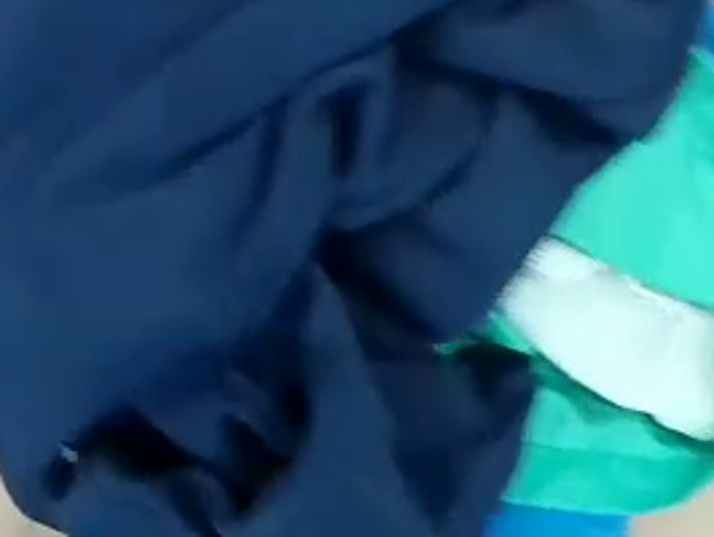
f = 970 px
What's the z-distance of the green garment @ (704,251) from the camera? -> around 27.1 cm
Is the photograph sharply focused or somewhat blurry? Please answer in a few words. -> Somewhat blurry, with soft detail.
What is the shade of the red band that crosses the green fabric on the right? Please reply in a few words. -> The band is white, not red.
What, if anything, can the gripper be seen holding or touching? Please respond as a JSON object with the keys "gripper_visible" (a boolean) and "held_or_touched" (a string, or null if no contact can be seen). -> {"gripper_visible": false, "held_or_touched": null}
